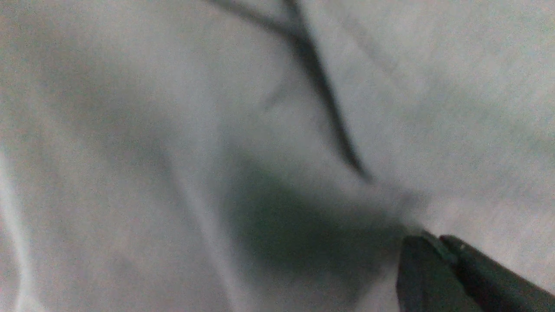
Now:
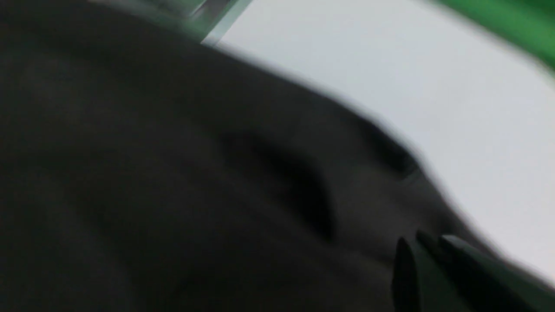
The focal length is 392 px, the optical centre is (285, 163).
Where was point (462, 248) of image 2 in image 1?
on the gripper
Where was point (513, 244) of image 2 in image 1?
out of view
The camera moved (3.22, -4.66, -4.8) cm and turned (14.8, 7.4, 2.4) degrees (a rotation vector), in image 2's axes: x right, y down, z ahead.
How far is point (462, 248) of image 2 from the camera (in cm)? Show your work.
In image 1: it moves with the camera, so can't triangulate
Depth by eye ≈ 9.8 cm
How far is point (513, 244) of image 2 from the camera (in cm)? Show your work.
In image 1: out of view, so can't triangulate
Depth by eye ≈ 20.8 cm
